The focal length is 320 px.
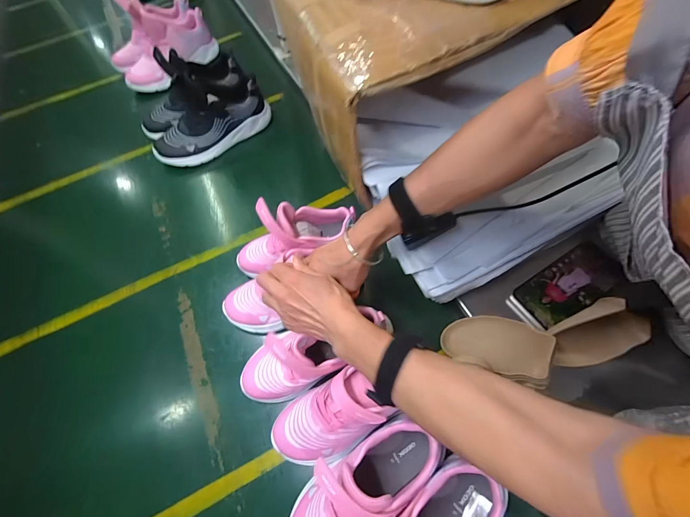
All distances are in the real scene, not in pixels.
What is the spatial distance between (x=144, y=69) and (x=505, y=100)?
87.0cm

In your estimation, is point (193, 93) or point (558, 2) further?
point (193, 93)

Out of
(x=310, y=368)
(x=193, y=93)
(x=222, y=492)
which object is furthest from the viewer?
(x=193, y=93)

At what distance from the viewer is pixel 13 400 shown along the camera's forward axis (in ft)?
1.82

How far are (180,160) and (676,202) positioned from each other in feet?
2.44

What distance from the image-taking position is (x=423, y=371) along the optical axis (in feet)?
0.86

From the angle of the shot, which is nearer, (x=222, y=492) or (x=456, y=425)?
(x=456, y=425)

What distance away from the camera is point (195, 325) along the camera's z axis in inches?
20.05

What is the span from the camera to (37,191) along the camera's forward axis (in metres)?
0.68

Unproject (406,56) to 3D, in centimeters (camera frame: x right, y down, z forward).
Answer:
(5.9, -19.2, 30.1)

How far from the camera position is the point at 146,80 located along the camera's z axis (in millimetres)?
782

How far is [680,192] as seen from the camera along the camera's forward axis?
0.21 m

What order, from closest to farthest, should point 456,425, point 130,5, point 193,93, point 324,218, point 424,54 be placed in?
point 456,425, point 424,54, point 324,218, point 193,93, point 130,5

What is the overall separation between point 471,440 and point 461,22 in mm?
376

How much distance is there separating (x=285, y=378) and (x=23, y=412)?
526 mm

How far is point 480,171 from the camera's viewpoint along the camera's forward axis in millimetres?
292

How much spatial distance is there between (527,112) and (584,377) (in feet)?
1.13

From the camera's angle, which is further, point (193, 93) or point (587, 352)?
point (193, 93)

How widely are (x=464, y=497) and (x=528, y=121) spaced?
39.3 cm

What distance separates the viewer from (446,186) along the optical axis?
30.9cm

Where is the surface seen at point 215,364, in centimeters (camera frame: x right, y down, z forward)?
(-19.5, 16.0, 47.7)

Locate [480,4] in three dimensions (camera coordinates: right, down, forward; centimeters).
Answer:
(13.3, -25.0, 31.3)

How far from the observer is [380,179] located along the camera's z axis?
1.279ft
